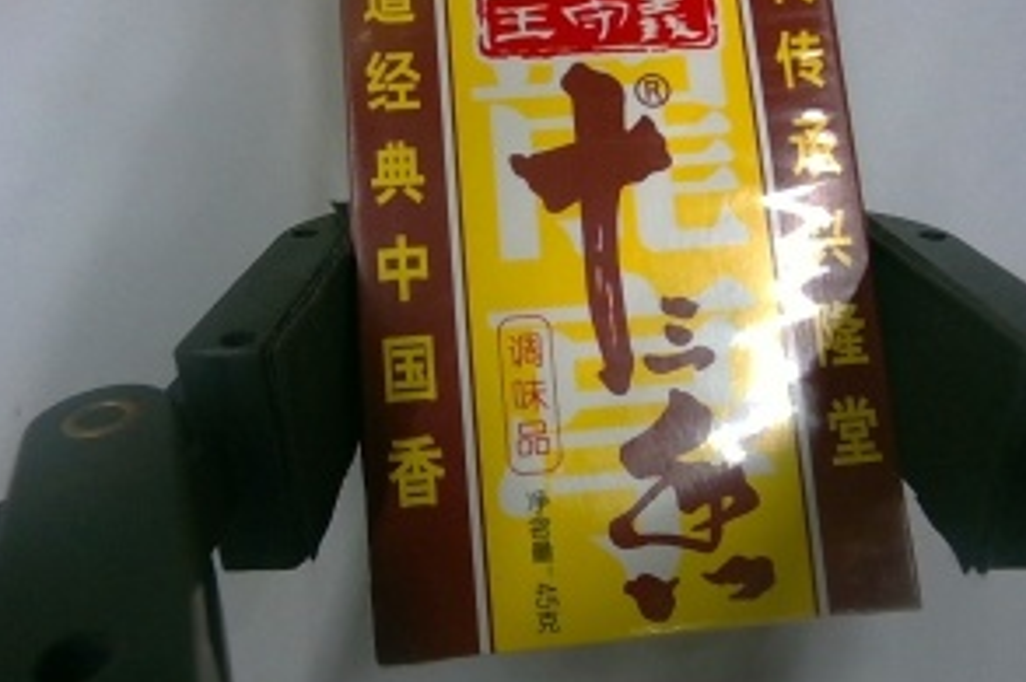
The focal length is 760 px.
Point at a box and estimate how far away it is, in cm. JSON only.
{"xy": [635, 484], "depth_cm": 8.3}
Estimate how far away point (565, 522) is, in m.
0.080
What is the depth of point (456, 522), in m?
0.076
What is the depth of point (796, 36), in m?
0.086
